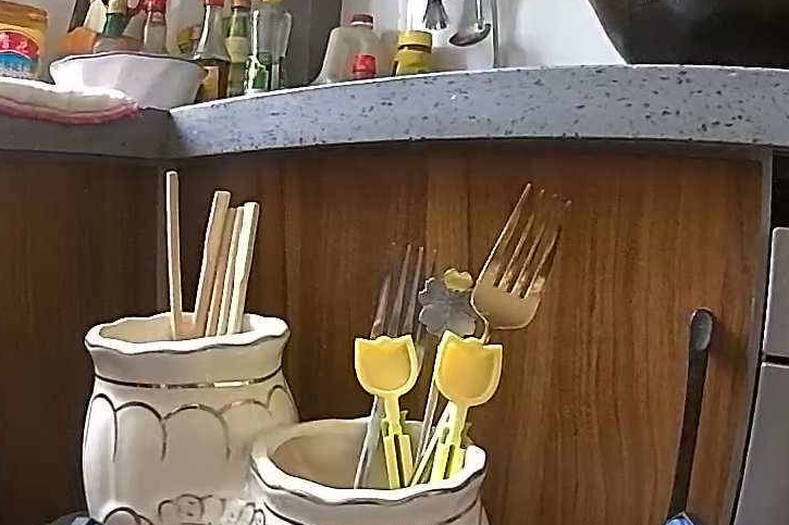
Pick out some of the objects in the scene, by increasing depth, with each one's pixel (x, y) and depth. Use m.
1. metal fork: [508, 290]; 0.266 m
2. metal fork: [396, 309]; 0.275 m
3. wooden chopstick: [244, 240]; 0.298 m
4. wooden chopstick: [214, 251]; 0.299 m
5. white bowl: [160, 82]; 0.670 m
6. glass jar: [413, 55]; 0.958 m

